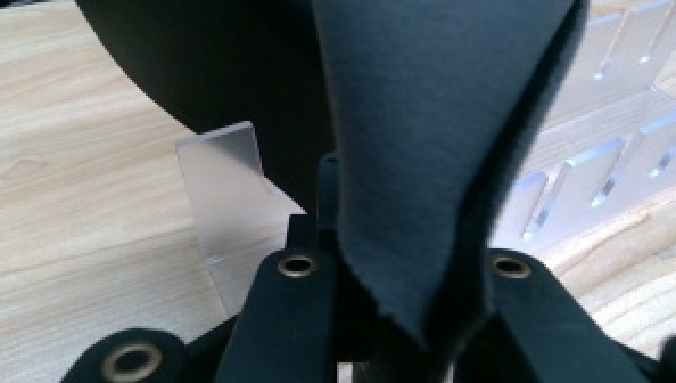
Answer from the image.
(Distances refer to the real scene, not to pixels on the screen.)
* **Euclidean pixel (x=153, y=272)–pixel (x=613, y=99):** 27.4 centimeters.
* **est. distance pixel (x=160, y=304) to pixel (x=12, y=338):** 5.4 centimeters.
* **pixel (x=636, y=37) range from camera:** 26.1 centimeters.
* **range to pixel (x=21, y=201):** 22.6 centimeters.
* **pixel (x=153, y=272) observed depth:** 20.5 centimeters.
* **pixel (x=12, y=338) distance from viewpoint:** 18.4 centimeters.
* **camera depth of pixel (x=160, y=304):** 19.7 centimeters.
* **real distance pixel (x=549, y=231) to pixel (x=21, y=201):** 23.6 centimeters.
